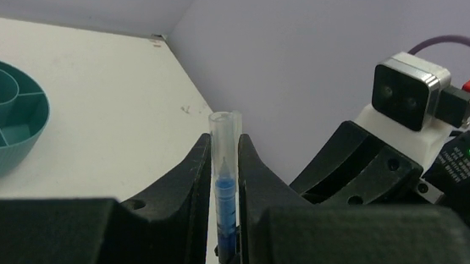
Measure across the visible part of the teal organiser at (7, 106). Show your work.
Actual size: about 14.6 cm
Edges: (6, 64), (6, 173)
Size in pixels = 173 - 64 = 109 px
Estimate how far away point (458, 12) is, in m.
0.63
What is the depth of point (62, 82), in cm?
61.5
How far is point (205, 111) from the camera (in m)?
0.87
